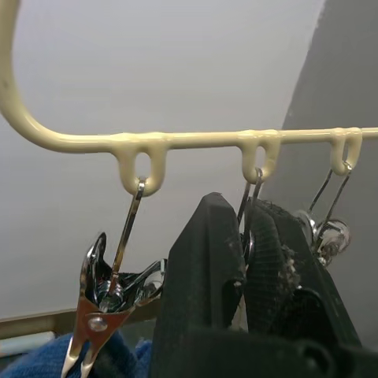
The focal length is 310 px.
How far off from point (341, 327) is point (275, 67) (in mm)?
771

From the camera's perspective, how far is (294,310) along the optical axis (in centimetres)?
6.4

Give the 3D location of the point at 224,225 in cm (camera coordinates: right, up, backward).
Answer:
(0.9, -0.9, -7.5)

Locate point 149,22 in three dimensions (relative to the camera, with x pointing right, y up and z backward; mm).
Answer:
(-75, 316, -591)

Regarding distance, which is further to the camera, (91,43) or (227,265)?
(91,43)

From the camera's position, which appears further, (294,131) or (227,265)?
(294,131)

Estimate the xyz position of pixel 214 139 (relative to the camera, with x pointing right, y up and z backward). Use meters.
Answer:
(0.008, 0.016, -0.102)

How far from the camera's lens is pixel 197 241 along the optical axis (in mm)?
73

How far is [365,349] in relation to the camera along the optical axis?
0.170 ft

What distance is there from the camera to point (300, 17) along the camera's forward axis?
0.701m

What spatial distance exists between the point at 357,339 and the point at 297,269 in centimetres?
1.8

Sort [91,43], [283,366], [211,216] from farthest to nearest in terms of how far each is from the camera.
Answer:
1. [91,43]
2. [211,216]
3. [283,366]

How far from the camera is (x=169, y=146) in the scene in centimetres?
10.1

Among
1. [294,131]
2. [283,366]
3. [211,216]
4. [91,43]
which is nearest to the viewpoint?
[283,366]

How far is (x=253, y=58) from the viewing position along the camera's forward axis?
70.5 centimetres

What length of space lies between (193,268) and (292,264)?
2.2 cm

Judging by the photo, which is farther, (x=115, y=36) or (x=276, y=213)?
(x=115, y=36)

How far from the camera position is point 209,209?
0.084 metres

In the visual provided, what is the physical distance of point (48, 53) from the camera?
0.557 metres

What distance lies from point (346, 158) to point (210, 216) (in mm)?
94

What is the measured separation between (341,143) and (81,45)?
0.565 metres

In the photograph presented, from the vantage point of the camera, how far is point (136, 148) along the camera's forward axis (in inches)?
3.82

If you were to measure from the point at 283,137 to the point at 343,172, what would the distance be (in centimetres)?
4.7
